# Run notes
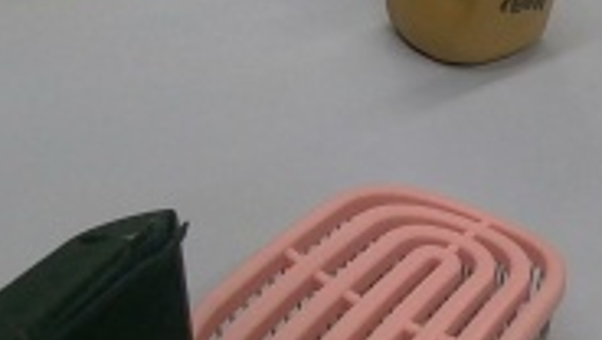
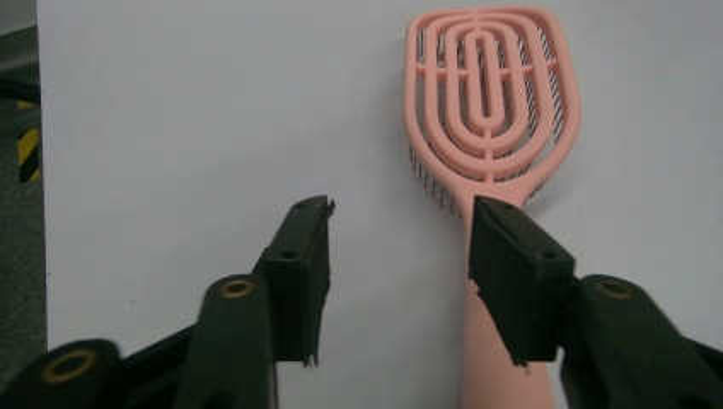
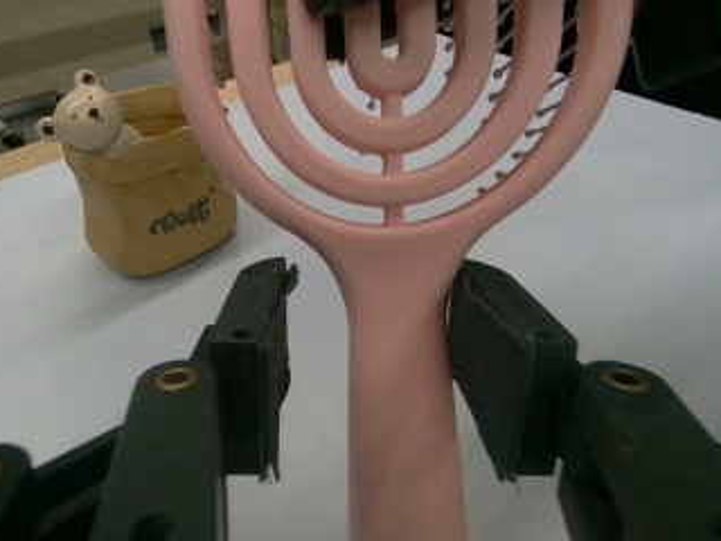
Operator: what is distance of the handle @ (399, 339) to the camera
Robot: roughly 9.2cm
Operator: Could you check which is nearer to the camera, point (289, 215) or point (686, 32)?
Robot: point (289, 215)
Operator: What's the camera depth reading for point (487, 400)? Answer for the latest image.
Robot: roughly 8.4cm
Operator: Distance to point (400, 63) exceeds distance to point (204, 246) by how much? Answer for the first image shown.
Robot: roughly 9.8cm
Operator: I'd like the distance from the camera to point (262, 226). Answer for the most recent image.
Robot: roughly 29.6cm
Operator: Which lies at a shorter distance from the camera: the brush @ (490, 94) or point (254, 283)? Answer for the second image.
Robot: point (254, 283)
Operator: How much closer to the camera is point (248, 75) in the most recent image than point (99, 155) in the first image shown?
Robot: 21.2cm
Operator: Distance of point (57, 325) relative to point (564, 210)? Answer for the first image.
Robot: roughly 22.3cm
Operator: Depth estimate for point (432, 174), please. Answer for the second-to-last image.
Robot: roughly 15.6cm
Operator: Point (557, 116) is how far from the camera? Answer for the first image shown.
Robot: roughly 30.8cm
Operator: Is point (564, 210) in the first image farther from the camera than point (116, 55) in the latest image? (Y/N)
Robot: N
